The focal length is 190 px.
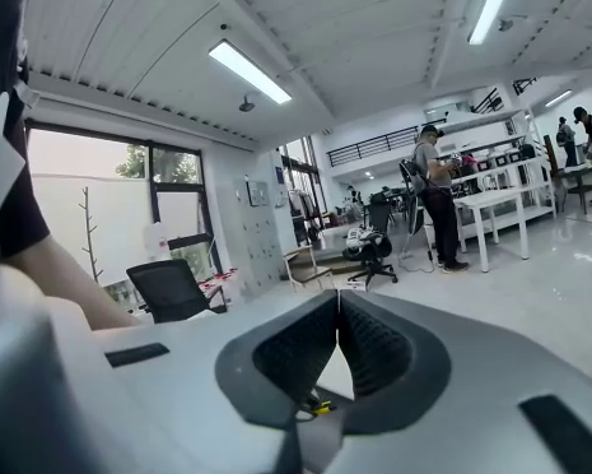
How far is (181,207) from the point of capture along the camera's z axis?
10.275 ft

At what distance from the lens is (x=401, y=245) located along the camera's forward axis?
3.220 meters

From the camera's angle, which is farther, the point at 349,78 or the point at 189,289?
the point at 349,78

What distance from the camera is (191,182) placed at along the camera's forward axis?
3273 mm

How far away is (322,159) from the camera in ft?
17.461

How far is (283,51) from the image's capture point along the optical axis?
4.950ft

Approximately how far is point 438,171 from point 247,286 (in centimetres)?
324.4

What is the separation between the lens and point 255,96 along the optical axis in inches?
97.41

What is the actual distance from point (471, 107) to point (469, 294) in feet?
21.197

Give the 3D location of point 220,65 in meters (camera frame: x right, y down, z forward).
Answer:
(-1.000, -1.942, 1.716)

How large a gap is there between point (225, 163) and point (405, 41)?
3606 mm

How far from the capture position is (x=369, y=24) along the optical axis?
4.003ft

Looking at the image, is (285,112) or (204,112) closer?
(204,112)

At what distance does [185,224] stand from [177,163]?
105.1 cm

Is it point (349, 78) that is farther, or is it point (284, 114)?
point (284, 114)

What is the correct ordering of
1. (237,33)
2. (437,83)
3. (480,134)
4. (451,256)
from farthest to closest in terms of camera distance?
(480,134)
(437,83)
(451,256)
(237,33)

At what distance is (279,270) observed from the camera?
3.824 meters

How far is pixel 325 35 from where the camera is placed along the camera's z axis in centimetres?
140.9

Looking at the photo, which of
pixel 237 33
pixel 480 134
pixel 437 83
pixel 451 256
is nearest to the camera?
pixel 237 33

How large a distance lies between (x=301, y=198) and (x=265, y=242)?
1.966 meters

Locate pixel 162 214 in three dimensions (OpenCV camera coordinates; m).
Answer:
(-2.111, -0.272, 2.826)

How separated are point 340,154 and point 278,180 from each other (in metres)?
2.125

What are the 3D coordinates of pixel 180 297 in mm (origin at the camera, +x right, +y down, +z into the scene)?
(-854, 460, 1370)
